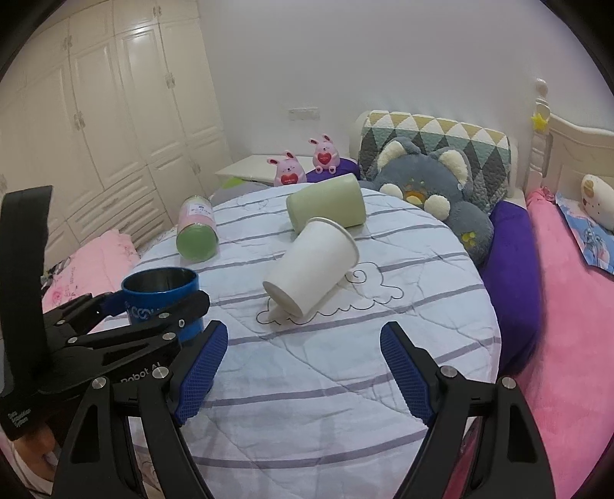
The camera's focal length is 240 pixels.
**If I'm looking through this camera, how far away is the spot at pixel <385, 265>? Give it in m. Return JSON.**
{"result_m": 0.273}

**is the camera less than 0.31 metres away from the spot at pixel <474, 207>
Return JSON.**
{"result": false}

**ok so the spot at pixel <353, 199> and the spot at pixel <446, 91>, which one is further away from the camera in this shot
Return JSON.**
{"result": "spot at pixel <446, 91>"}

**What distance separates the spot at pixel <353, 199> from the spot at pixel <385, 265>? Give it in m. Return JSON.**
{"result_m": 0.098}

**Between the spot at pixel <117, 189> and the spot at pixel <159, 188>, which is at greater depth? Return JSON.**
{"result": "spot at pixel <159, 188>"}

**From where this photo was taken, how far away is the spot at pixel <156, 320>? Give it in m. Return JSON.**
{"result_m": 0.113}

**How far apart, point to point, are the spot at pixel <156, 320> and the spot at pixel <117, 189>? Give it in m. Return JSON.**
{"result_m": 1.857}

